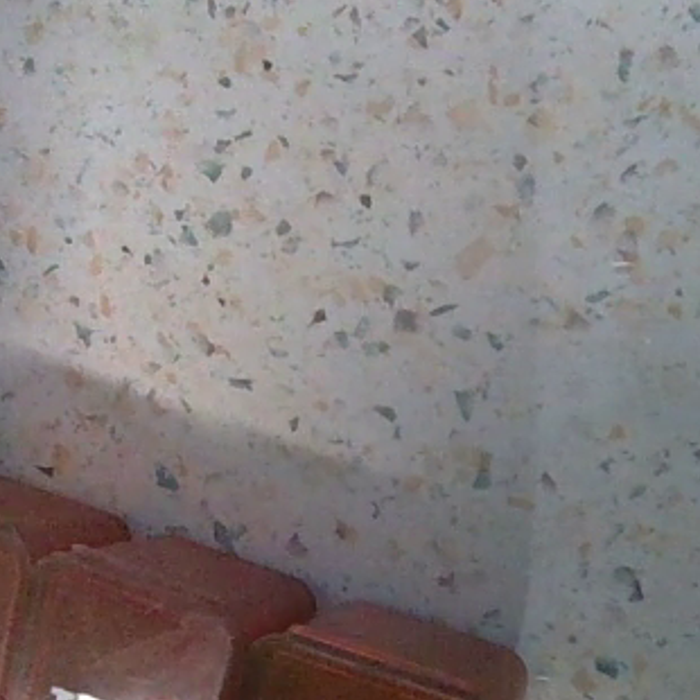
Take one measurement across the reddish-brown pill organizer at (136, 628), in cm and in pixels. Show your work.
True size ≈ 3.5 cm
Edges: (10, 660), (313, 607)
Apparent size = √((313 − 10)² + (660 − 607)²) = 308 px
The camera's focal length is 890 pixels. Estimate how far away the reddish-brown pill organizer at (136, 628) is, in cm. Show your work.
Depth = focal length × true size ÷ apparent size = 890 × 3.5 ÷ 308 = 10.1 cm
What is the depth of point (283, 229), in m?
0.114
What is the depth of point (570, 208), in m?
0.103
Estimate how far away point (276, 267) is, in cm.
11.4
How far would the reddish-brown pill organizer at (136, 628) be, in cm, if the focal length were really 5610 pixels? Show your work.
Depth = focal length × true size ÷ apparent size = 5610 × 3.5 ÷ 308 = 63.8 cm
